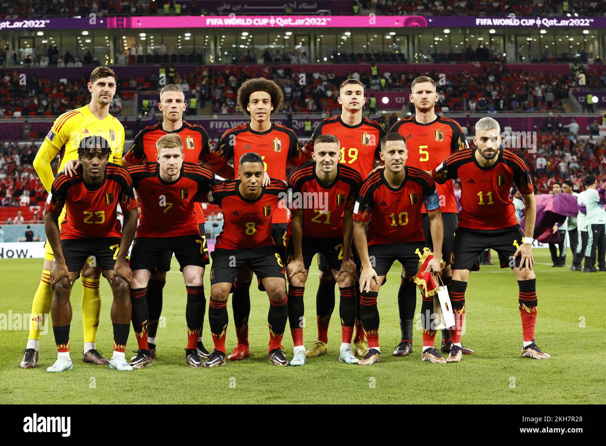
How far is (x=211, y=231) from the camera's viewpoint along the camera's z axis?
2494cm

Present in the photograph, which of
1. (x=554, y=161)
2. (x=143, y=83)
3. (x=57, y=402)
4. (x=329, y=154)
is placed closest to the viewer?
(x=57, y=402)

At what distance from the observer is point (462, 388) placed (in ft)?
16.2

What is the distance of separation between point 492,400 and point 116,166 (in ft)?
11.8

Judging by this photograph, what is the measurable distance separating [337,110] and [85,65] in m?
16.0

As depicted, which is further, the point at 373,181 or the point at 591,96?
the point at 591,96

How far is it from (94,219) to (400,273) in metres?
11.4

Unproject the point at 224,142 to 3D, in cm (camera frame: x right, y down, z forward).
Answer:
(-77, -79, 677)

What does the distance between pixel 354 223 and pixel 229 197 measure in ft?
3.73

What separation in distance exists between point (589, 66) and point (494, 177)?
137 ft

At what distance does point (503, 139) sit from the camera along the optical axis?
332 inches

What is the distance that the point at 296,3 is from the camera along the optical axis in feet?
146

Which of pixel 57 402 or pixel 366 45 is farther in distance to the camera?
pixel 366 45

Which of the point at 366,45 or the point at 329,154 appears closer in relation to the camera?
the point at 329,154

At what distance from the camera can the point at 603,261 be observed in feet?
51.3

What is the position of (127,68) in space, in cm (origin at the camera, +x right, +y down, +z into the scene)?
(-1045, -920, 4128)

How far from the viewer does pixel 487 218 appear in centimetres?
638

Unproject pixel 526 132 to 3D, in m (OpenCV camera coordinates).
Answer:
(11.59, -4.69, 35.91)

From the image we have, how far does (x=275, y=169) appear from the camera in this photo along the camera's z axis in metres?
6.71

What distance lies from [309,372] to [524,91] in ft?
127

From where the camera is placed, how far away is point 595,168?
3381 centimetres

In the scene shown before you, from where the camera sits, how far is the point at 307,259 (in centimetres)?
649

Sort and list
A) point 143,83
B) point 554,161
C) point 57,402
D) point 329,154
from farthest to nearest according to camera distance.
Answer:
point 143,83
point 554,161
point 329,154
point 57,402
